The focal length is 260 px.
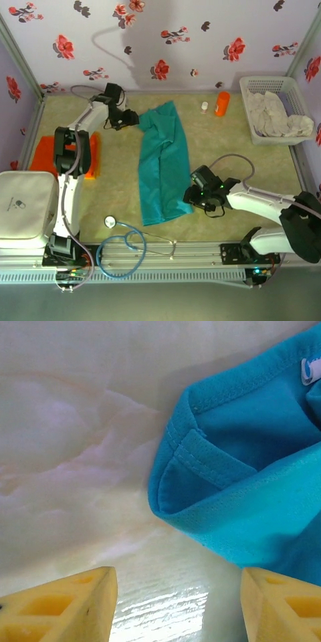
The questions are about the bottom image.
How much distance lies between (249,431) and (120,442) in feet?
0.192

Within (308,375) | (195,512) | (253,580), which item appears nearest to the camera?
(253,580)

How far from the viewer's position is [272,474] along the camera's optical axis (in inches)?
3.91

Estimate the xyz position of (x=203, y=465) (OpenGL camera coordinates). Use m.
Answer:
(0.018, 0.007, -0.109)

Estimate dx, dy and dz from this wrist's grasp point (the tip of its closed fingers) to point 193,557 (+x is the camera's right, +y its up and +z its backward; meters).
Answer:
(0.010, -0.007, -0.032)

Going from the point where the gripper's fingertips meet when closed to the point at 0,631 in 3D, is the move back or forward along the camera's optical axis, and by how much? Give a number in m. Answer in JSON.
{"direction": "back", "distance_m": 0.036}

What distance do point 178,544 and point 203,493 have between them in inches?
1.12

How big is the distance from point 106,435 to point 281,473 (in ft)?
0.230

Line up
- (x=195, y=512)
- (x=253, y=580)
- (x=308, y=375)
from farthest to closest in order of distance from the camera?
(x=308, y=375) → (x=195, y=512) → (x=253, y=580)

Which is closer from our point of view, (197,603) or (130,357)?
(130,357)

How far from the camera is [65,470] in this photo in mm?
101

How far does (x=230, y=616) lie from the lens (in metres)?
0.142

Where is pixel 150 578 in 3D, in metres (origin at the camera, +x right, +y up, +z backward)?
(-0.004, -0.044, -0.121)

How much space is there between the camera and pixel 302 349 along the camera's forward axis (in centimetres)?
12.8

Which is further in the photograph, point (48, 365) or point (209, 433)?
point (209, 433)

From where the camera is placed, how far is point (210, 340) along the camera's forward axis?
11.4cm

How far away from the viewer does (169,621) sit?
0.128m

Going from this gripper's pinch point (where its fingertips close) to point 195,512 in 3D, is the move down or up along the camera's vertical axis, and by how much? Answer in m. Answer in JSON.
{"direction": "up", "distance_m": 0.018}

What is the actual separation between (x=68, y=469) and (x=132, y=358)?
5.0 cm

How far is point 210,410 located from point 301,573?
0.092 metres

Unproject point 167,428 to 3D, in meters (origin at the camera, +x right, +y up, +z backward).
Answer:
(0.003, 0.022, -0.112)

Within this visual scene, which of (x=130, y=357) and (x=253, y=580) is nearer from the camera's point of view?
(x=253, y=580)

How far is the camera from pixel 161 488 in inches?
4.38

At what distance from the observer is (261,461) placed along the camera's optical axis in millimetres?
123

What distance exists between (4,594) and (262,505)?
10.4 cm

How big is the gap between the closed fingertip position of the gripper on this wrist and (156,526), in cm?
2.6

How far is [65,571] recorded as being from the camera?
106mm
